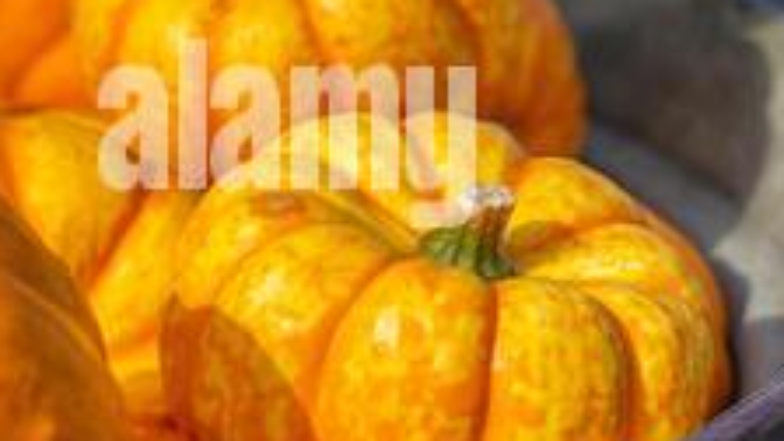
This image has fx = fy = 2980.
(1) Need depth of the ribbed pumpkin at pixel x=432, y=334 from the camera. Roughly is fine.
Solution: Roughly 0.49 m
